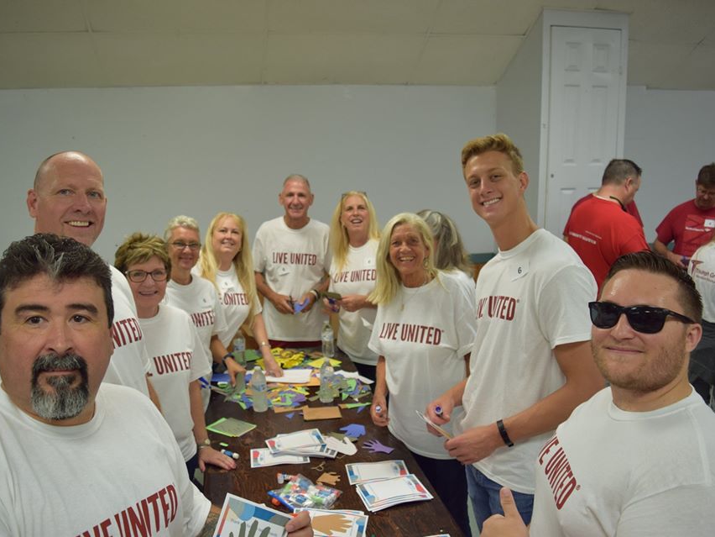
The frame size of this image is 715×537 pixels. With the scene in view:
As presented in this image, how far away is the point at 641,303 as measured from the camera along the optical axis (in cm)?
104

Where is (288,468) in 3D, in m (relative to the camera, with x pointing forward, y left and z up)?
(1.84, 0.28, -0.80)

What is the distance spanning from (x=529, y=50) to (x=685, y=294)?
3.90m

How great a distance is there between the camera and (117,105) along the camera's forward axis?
4.42 meters

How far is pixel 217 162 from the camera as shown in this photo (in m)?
4.64

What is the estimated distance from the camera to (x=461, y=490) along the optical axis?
2195 millimetres

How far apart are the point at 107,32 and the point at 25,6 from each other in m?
0.57

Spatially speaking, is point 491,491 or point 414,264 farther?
point 414,264

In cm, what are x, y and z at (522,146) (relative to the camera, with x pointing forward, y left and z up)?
(442, -156, 115)

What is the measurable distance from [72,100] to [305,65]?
226cm

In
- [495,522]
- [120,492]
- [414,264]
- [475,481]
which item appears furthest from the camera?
[414,264]

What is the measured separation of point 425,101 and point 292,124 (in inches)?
56.2

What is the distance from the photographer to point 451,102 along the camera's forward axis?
4931mm

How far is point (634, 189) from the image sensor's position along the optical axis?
3596mm

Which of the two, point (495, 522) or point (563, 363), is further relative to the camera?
point (563, 363)

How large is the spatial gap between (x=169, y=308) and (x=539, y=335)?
164 centimetres

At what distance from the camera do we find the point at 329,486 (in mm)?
1707

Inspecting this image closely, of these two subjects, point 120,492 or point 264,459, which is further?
point 264,459

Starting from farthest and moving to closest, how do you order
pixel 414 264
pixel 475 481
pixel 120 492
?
pixel 414 264 → pixel 475 481 → pixel 120 492

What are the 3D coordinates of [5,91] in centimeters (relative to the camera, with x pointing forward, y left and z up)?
(424, 332, 167)

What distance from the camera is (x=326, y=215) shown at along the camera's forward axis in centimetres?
487

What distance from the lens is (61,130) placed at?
436 cm

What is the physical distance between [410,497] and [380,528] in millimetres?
175
